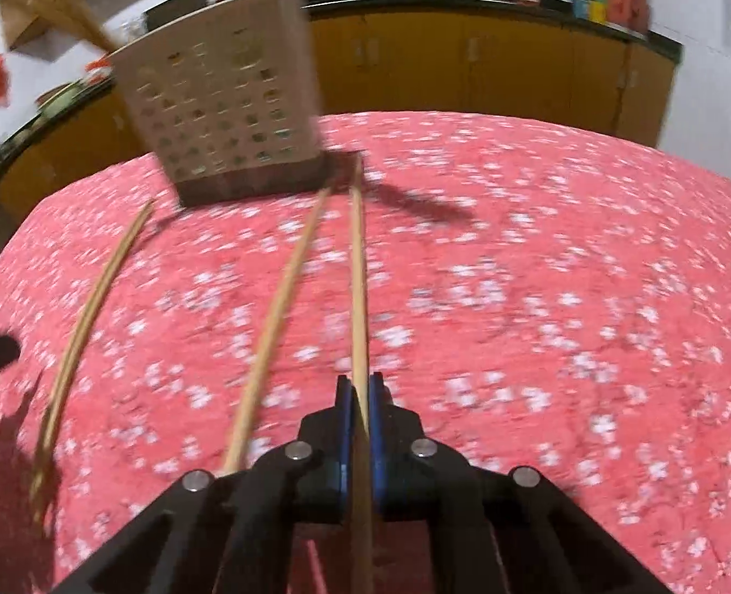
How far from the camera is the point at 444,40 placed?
3.090 ft

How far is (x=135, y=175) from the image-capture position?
11.75 inches

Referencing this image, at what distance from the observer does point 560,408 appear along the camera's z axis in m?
0.114

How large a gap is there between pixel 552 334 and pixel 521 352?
0.020 metres

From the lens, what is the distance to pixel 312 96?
7.49 inches

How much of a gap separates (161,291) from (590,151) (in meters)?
0.385

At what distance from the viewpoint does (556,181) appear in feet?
0.705

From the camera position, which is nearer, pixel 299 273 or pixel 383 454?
pixel 383 454

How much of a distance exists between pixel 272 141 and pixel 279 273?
0.093 meters

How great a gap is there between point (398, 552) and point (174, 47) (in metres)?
0.268

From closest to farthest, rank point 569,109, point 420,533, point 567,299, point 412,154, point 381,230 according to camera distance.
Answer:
point 420,533
point 567,299
point 381,230
point 412,154
point 569,109

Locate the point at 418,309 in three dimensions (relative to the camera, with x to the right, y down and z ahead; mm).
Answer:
(25, 6, 152)

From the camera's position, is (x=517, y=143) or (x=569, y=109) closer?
(x=517, y=143)

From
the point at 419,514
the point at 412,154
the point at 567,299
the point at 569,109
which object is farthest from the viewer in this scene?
the point at 569,109

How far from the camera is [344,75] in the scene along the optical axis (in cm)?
106.9

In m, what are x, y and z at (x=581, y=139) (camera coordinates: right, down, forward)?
(0.230, -0.169, 0.269)

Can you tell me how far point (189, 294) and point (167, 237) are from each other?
7.3 cm

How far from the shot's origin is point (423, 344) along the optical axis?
14.1cm

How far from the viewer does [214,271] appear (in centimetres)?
18.1

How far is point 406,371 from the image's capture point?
5.25 inches

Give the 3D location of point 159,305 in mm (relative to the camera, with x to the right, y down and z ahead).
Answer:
(-121, 4, 169)

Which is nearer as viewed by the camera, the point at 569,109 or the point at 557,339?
the point at 557,339

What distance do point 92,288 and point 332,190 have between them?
7.81 inches
